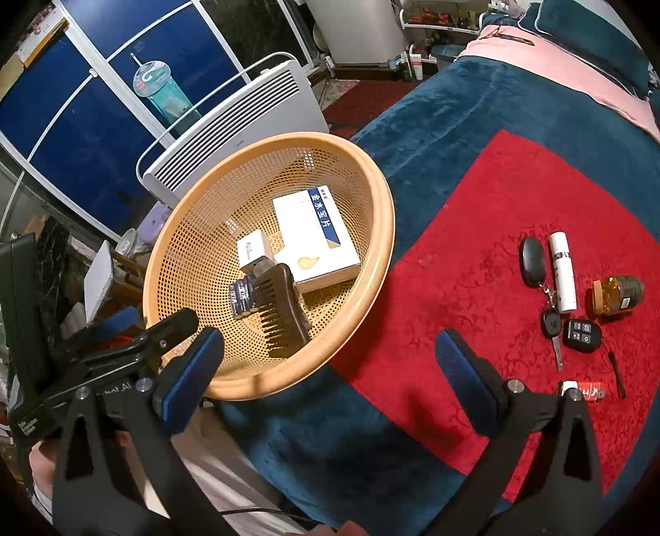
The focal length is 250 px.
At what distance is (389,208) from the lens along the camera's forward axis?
0.17 meters

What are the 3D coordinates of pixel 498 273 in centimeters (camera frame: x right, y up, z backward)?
(18.0, -1.0, -22.1)

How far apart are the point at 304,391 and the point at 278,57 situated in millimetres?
1966

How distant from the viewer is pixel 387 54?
113.6 cm

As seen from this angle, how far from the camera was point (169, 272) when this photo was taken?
266 mm

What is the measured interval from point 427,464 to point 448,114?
0.49 meters

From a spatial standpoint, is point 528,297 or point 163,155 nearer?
point 528,297

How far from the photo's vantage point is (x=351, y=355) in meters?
0.23

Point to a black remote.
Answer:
(583, 334)

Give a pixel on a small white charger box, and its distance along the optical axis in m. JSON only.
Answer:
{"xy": [254, 250], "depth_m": 0.297}

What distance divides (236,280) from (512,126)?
1.622 feet

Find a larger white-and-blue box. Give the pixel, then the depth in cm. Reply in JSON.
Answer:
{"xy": [314, 239], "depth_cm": 24.0}

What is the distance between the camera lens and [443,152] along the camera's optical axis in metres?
0.30

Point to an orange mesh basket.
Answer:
(194, 248)

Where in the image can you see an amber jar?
(617, 295)

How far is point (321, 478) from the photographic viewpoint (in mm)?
184

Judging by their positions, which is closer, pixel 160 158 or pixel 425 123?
pixel 425 123

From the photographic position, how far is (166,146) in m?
1.14

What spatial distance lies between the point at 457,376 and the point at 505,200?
264mm

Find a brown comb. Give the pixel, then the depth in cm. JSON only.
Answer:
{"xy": [283, 318], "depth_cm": 24.1}

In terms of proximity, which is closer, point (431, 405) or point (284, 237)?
point (431, 405)

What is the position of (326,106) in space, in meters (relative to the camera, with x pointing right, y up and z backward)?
(0.009, 0.974, -1.361)

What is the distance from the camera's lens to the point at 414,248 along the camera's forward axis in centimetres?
25.7
